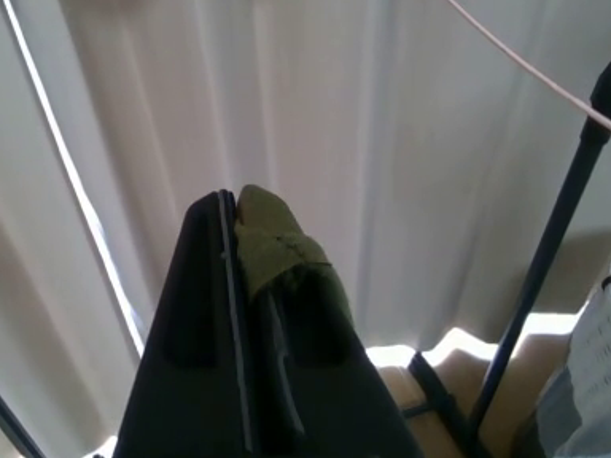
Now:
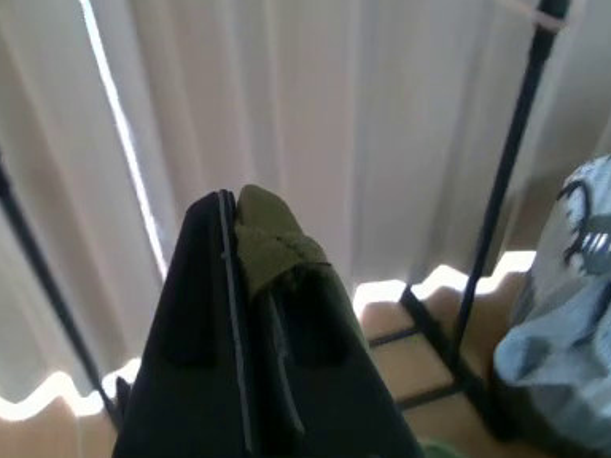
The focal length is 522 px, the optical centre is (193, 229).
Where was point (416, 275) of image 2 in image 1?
[427, 342]
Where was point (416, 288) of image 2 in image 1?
[426, 354]
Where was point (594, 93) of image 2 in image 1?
out of view
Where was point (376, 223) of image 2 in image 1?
[385, 293]
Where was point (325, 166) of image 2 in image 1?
[329, 240]
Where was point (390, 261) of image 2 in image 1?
[399, 327]
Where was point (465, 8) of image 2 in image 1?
[496, 66]
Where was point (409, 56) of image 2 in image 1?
[429, 119]
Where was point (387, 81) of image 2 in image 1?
[402, 147]
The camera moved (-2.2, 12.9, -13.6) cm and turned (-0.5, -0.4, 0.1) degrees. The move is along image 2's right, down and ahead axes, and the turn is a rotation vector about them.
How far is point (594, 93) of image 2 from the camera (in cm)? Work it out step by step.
Same point in image 1: out of view, so can't triangulate
Depth ≈ 98.6 cm
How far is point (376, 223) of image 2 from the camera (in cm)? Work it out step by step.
Same point in image 1: (385, 293)
Lens distortion: small
Without the rotation = (385, 293) rotated by (0.5, 0.4, -0.1) degrees = (389, 288)
Parallax in y = 288 - 223 = 65 px
Pixels from centre = 288 - 229 = 59 px
Depth = (focal length · move down - pixels from centre · move ahead) / parallax = (522 · 12.9 - 59 · (-13.6)) / 65 = (6733.8 - (-802.4)) / 65 = 7536.2 / 65 = 115.9 cm
